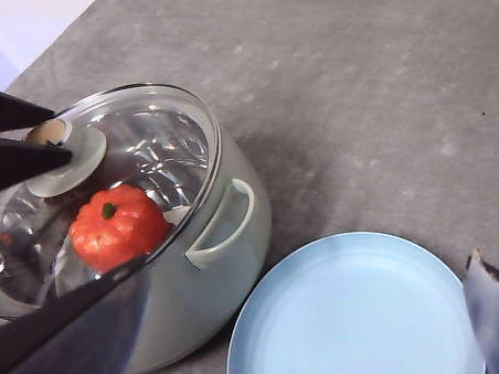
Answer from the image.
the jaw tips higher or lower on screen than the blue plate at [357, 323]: higher
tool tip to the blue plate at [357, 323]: 298 millimetres
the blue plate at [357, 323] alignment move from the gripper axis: 41 millimetres right; 193 millimetres down
